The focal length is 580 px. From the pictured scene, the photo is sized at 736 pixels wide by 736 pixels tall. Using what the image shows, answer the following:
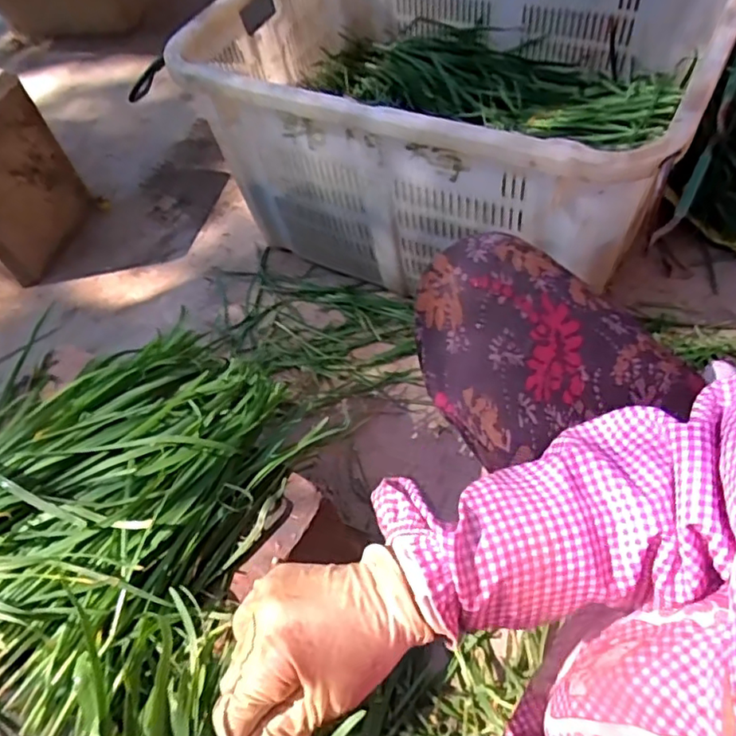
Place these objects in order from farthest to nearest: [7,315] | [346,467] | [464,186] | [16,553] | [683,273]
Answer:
[7,315] → [683,273] → [346,467] → [464,186] → [16,553]

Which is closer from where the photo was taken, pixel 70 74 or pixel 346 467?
pixel 346 467

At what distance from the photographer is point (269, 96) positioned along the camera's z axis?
2.295 feet

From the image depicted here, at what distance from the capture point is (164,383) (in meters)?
0.628

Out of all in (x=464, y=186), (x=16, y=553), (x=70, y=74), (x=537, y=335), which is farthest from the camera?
(x=70, y=74)

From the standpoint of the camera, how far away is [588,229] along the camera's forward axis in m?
0.651

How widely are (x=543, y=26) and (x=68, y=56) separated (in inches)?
42.75

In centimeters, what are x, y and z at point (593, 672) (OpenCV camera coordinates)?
(12.8, 17.4, 32.2)

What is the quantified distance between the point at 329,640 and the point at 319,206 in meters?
0.662

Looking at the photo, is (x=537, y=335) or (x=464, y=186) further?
(x=464, y=186)

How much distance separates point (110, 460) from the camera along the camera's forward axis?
55.2 centimetres

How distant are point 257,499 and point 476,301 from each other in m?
0.290

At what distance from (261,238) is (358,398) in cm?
37.5

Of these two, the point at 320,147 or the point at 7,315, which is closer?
the point at 320,147

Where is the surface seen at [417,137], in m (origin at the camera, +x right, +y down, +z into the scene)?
(0.053, -0.249, 0.639)

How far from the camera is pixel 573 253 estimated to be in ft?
2.320

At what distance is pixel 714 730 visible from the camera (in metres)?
0.264

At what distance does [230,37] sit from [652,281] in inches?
28.15

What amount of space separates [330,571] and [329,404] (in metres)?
0.530

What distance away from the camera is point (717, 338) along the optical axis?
0.804 metres

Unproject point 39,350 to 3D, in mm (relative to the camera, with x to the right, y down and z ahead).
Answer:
(-540, -28, 949)

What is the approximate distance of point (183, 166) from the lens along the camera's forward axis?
1.204m

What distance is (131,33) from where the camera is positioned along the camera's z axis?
1483 mm
